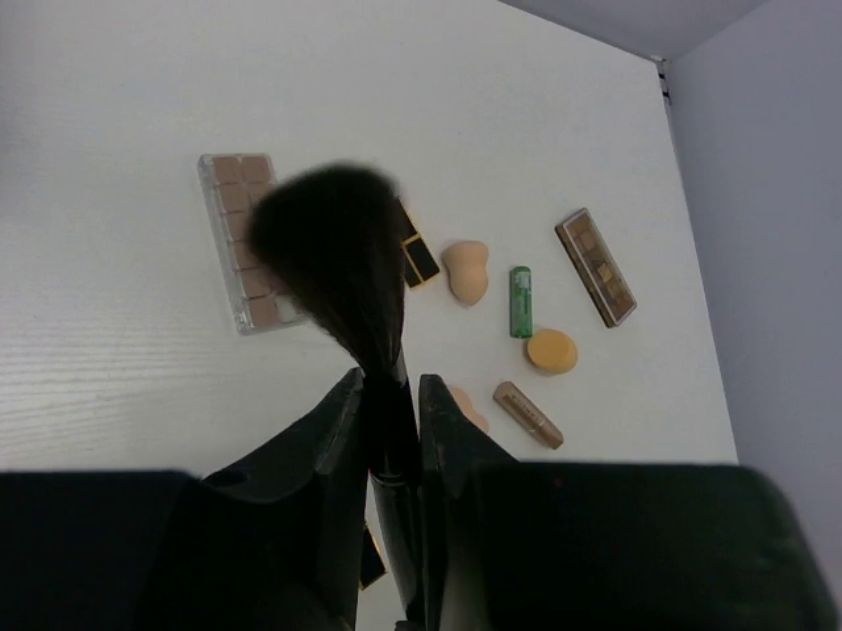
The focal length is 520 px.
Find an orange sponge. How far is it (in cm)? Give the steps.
Position in the image: (551, 350)
Opposite edges: (525, 351), (576, 351)
Size in the image = 576 - 525 = 51 px
Actual size ≈ 4.7 cm
Distance from the camera = focal length * actual size / size in the image = 520 * 4.7 / 51 = 47.9 cm
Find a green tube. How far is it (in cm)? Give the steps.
Position in the image: (522, 300)
Opposite edges: (521, 266), (521, 338)
Size in the image = 338 - 266 = 72 px
Actual size ≈ 6.9 cm
Distance from the camera = focal length * actual size / size in the image = 520 * 6.9 / 72 = 49.8 cm
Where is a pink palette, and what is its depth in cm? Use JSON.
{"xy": [238, 243], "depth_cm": 35.6}
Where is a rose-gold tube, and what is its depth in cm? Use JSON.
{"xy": [526, 414], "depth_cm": 45.7}
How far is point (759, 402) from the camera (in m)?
0.684
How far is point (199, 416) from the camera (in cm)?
33.2
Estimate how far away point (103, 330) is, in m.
0.313
